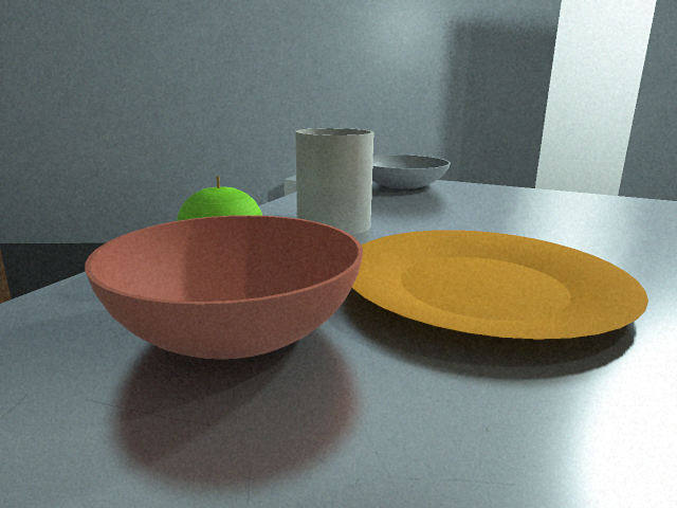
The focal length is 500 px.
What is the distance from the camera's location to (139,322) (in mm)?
264

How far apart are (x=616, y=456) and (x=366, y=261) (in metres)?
0.250

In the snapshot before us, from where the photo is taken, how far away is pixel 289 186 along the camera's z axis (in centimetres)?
281.5

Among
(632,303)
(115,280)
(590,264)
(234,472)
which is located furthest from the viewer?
(590,264)

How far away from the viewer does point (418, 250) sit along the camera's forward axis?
488mm

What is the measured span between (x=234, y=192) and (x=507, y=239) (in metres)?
0.274

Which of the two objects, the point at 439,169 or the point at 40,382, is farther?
the point at 439,169

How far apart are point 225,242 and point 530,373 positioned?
0.808 ft

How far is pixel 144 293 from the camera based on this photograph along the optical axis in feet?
1.154

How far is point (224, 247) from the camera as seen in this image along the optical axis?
1.334ft

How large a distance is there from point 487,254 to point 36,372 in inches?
15.06

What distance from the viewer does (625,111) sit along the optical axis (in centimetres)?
168.9

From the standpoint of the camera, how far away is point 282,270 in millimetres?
399

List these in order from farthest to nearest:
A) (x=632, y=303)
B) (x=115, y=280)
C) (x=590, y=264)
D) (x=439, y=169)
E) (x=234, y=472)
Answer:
(x=439, y=169) → (x=590, y=264) → (x=632, y=303) → (x=115, y=280) → (x=234, y=472)

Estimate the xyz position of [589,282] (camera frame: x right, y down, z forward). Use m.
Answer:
(0.207, 0.023, 0.413)

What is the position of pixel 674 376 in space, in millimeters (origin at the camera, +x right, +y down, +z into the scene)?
(201, 73, 299)

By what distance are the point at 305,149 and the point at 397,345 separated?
0.936 feet

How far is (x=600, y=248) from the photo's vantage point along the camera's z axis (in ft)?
1.744

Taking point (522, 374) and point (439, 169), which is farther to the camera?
point (439, 169)

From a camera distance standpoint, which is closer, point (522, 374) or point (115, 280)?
point (522, 374)

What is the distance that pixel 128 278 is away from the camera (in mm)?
347

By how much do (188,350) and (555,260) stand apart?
34.0 centimetres

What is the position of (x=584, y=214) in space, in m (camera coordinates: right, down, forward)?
(0.329, -0.053, 0.669)
